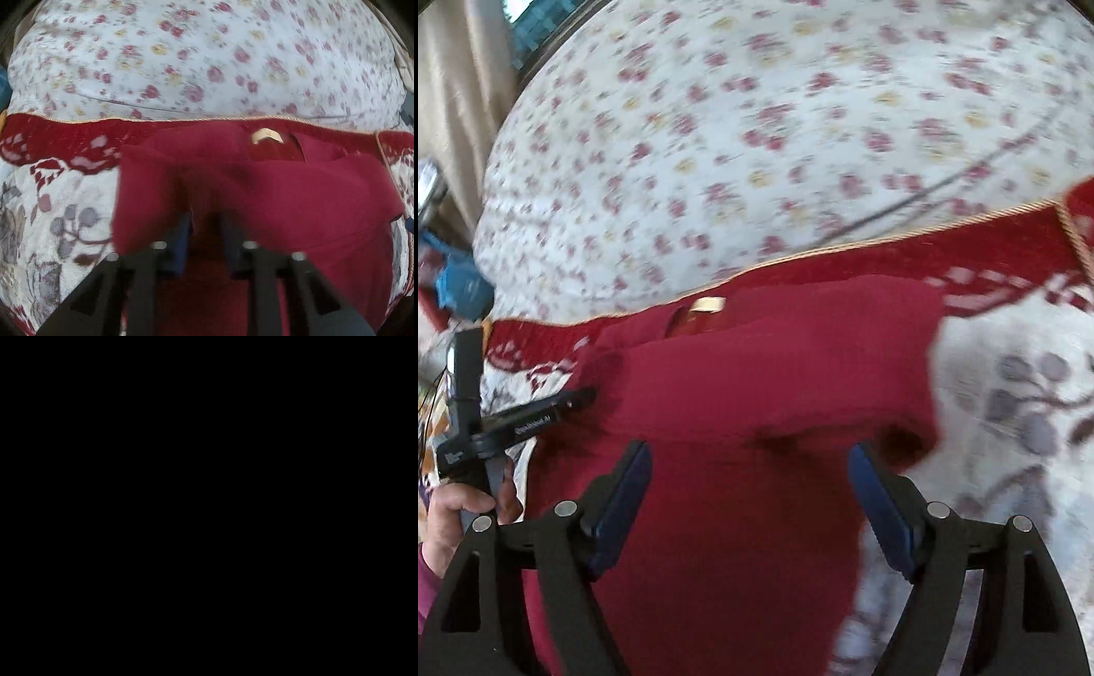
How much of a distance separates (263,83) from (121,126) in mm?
266

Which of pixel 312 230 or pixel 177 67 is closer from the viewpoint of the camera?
pixel 312 230

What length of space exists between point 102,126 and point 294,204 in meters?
0.32

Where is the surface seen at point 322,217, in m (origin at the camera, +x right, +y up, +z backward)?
(0.115, -0.043, -0.120)

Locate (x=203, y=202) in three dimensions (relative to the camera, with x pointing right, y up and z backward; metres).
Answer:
(-0.001, -0.023, -0.126)

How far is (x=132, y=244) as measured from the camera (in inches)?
4.07

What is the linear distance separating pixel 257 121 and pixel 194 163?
177mm

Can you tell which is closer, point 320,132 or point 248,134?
point 248,134

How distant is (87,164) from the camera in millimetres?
180

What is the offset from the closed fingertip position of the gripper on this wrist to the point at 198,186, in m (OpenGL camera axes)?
(-0.005, 0.024, -0.003)

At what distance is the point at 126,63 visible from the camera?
0.21m

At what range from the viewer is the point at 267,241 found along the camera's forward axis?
0.358 feet

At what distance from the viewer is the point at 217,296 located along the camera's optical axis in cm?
8.9

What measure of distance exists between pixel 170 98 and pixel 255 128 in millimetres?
152

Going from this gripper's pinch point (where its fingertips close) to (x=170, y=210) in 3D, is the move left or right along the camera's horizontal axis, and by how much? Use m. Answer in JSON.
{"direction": "left", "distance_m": 0.027}

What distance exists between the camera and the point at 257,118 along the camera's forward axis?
0.27 meters

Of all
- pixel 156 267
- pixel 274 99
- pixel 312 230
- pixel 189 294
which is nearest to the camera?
pixel 156 267

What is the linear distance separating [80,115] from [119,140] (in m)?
0.15

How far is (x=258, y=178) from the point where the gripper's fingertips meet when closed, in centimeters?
6.0

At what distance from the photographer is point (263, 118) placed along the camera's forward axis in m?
0.27

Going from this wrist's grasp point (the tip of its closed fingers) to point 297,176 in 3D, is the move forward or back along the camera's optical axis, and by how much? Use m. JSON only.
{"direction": "forward", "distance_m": 0.020}

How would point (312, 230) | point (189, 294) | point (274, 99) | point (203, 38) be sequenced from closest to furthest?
point (189, 294) → point (312, 230) → point (203, 38) → point (274, 99)

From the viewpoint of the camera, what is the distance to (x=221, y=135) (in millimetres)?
197

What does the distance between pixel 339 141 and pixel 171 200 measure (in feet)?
1.20

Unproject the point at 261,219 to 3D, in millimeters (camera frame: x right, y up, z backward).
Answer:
(45, -37, -118)

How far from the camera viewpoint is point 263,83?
23.5 cm

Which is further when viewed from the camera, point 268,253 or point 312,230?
point 312,230
